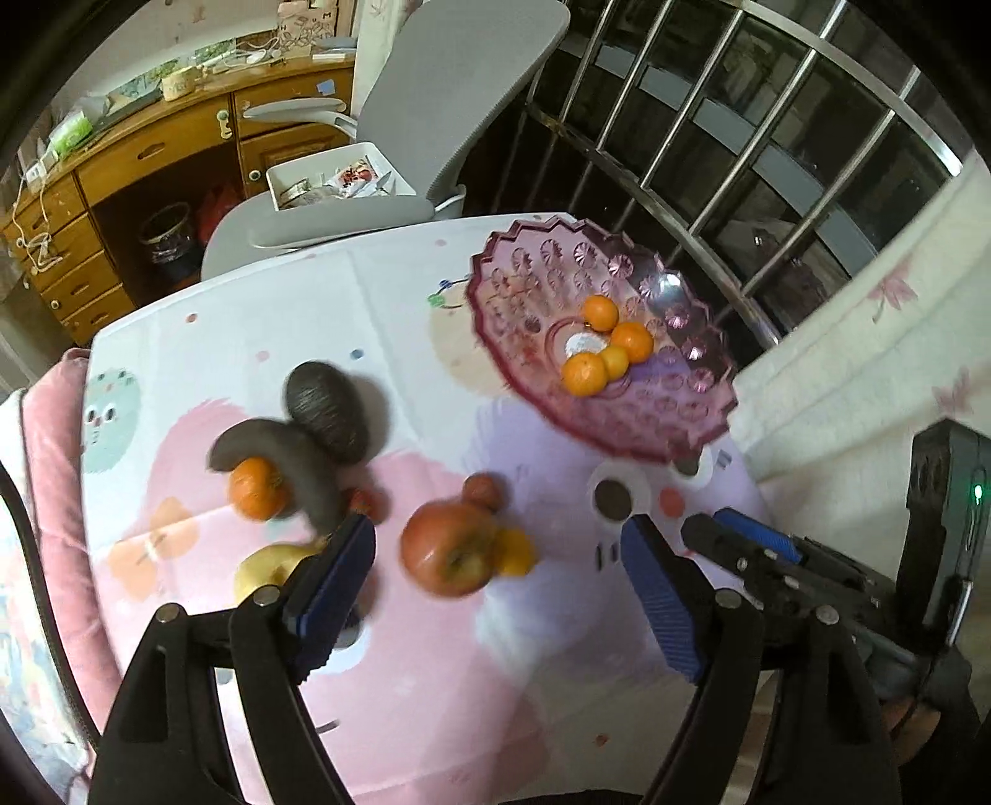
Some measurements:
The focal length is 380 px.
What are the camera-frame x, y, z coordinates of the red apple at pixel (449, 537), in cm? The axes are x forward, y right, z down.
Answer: (21.7, -2.6, 6.9)
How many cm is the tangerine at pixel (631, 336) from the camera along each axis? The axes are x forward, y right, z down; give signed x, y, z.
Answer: (35.5, 13.7, -8.3)
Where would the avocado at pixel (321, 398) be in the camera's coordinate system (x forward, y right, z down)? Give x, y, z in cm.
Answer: (24.4, -11.8, -1.5)
